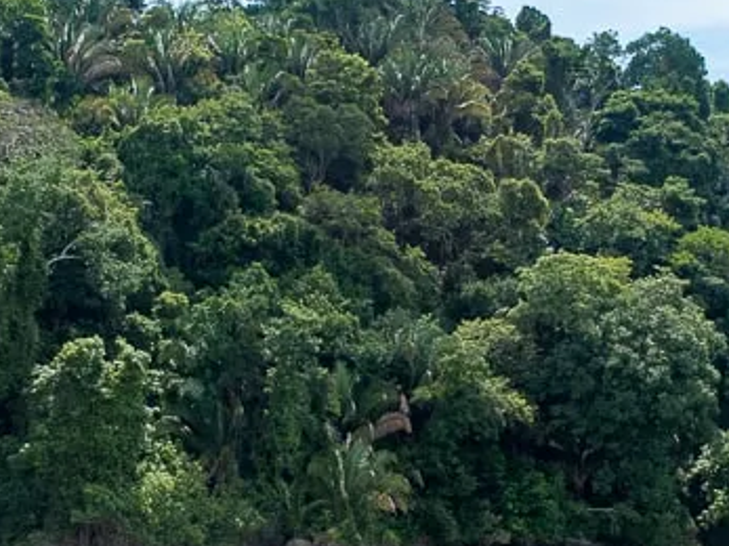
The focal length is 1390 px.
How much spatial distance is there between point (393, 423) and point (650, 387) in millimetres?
10054

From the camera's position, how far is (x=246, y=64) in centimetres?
7003

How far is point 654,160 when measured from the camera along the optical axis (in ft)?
238

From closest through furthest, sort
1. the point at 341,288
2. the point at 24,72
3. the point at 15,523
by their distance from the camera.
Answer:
the point at 15,523, the point at 341,288, the point at 24,72

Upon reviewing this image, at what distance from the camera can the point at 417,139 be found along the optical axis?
6810 cm

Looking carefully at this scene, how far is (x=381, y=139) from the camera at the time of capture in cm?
6491

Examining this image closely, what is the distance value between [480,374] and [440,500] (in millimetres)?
5210

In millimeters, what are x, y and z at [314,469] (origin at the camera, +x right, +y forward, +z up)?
(-1822, 50193, -7145)

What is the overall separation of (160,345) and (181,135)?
10491 millimetres

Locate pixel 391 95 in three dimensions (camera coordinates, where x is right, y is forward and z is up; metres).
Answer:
(1.40, 69.76, 8.79)

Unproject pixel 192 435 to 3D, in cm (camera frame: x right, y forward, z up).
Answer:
(-633, 5115, -601)

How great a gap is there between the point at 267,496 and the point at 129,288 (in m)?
9.31

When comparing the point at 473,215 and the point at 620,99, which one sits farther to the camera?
the point at 620,99

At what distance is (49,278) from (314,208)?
1187 cm

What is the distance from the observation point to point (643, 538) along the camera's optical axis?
54.5 metres

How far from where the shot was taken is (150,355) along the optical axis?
50669mm

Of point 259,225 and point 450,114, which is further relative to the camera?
point 450,114

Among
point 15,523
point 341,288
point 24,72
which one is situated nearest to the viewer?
point 15,523

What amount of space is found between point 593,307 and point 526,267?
18.7ft

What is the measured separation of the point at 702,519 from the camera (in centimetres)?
5546

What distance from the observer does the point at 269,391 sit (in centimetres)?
5049

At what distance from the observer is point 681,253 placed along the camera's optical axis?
63308mm
